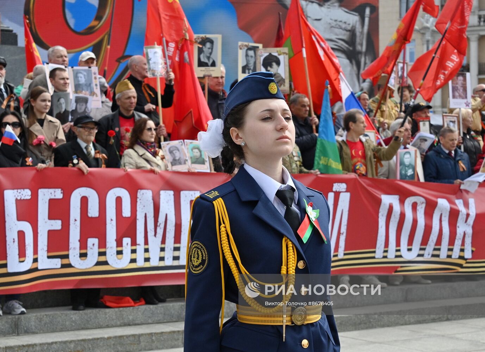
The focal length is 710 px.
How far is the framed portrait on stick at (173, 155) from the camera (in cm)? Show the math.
Edge pixels: (172, 140), (179, 171)
True span ≈ 33.5 cm
Span in pixels = √((179 − 172)² + (171 − 140)²) = 32 px
Distance from the camera = focal length × true span / span in pixels = 710 × 33.5 / 32 = 743.3 cm
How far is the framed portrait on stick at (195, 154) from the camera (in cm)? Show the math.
Edge pixels: (194, 140), (201, 171)
True span ≈ 34.8 cm
Span in pixels = √((201 − 194)² + (171 − 140)²) = 32 px
Distance from the camera = focal length × true span / span in pixels = 710 × 34.8 / 32 = 772.1 cm
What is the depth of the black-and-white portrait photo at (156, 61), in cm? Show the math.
Edge pixels: (152, 45), (157, 77)
True span ≈ 37.4 cm
Span in pixels = √((157 − 152)² + (77 − 45)²) = 32 px
Distance from the camera = focal length × true span / span in pixels = 710 × 37.4 / 32 = 829.8 cm
